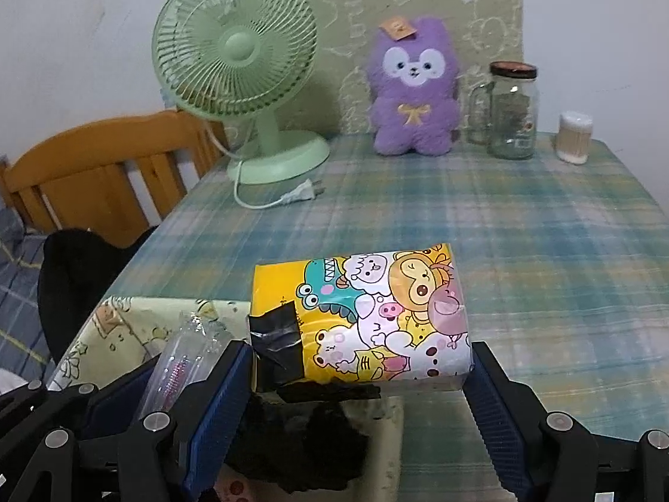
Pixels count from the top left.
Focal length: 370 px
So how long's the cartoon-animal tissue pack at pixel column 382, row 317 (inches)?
About 2.8in.
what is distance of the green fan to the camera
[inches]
About 14.0in.
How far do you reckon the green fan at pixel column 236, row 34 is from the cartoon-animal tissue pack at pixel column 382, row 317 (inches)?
About 15.5in.
